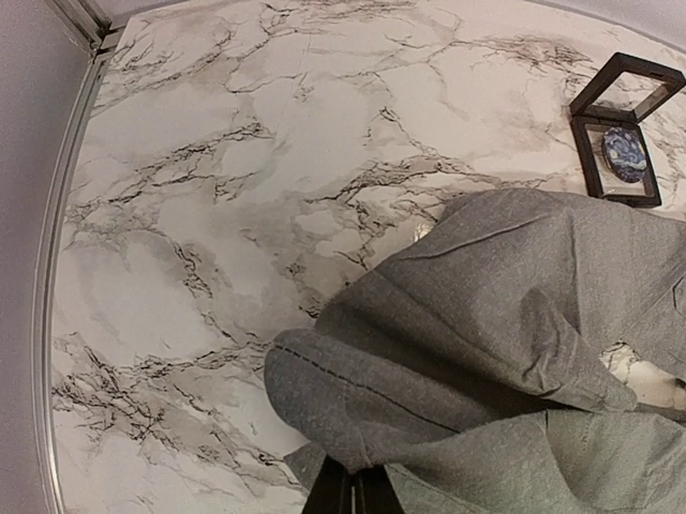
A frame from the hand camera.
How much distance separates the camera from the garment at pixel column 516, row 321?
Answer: 16.8 centimetres
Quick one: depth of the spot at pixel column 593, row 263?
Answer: 18.2 centimetres
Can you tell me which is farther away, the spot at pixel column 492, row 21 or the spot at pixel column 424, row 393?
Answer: the spot at pixel column 492, row 21
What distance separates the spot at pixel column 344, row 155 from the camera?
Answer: 22.2 centimetres
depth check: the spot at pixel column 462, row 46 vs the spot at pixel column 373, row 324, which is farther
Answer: the spot at pixel column 462, row 46
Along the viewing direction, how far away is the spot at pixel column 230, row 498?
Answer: 18.8 centimetres
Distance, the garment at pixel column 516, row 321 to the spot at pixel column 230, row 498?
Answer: 20.0 centimetres
